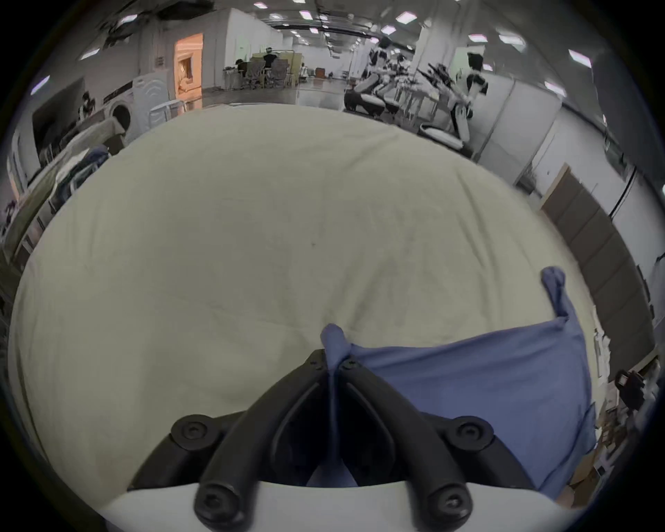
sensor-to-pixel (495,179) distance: 615 mm
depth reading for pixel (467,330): 148 mm
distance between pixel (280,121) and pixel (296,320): 496 mm
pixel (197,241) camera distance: 151 mm
